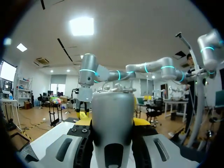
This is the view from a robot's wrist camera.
- What's the camera-distance offset of the spot at pixel (x=107, y=54) beyond the probe at (x=112, y=118)? [metres]
= 2.75
- Tell me how far into the scene the spot at pixel (x=137, y=94) sits, measured from the camera. [metres]
= 4.97
- Now find how far the probe at (x=112, y=118) is from the spot at pixel (x=137, y=94). [metres]
= 5.18
- Camera-to-spot at pixel (x=158, y=118) range? [metres]
= 2.61
